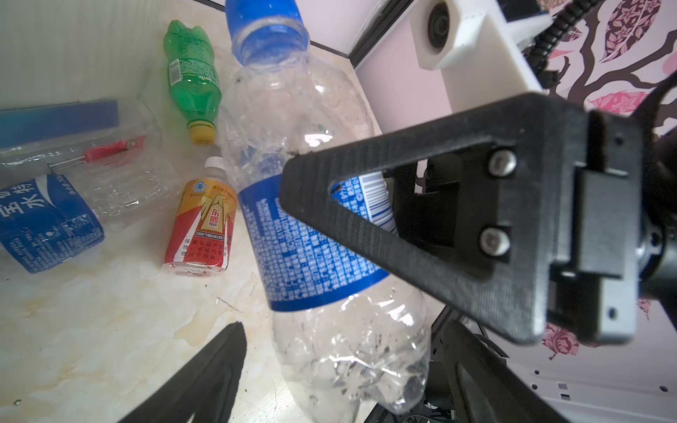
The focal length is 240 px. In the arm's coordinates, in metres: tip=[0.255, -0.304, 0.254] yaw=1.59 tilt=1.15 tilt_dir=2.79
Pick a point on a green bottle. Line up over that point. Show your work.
Green bottle: at (191, 84)
Where the gripper would land: (340, 338)
Error right in the image ≈ -0.098 m
Error up in the image ≈ 0.267 m
Image right, in the arm's axes = (cos(yaw), sin(yaw)) = (cos(1.59), sin(1.59)) = (-0.019, 1.000)
Image up, in the arm's axes = (-sin(yaw), cos(yaw)) = (-1.000, -0.019)
Move = error right * image right + error up * image up = -0.098 * (-0.019, 1.000) + 0.267 * (-1.000, -0.019) = (-0.265, -0.103) m
Goal = tip + move = (0.255, -0.304) + (-0.265, -0.103) = (-0.010, -0.407) m
Length of the move = sqrt((-0.265)^2 + (-0.103)^2) = 0.284 m
Lined up before moving (within 0.02 m)? 0.284 >= 0.02, so no
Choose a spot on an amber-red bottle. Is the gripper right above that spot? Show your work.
Amber-red bottle: at (201, 223)
Where the gripper would land: (340, 338)
Error right in the image ≈ -0.041 m
Error up in the image ≈ 0.104 m
Image right, in the arm's axes = (cos(yaw), sin(yaw)) = (cos(1.59), sin(1.59)) = (-0.019, 1.000)
Image up, in the arm's axes = (-sin(yaw), cos(yaw)) = (-1.000, -0.019)
Move = error right * image right + error up * image up = -0.041 * (-0.019, 1.000) + 0.104 * (-1.000, -0.019) = (-0.103, -0.043) m
Goal = tip + move = (0.255, -0.304) + (-0.103, -0.043) = (0.152, -0.347) m
Length of the move = sqrt((-0.103)^2 + (-0.043)^2) = 0.112 m
Lined up (within 0.02 m)? 0.112 >= 0.02, so no
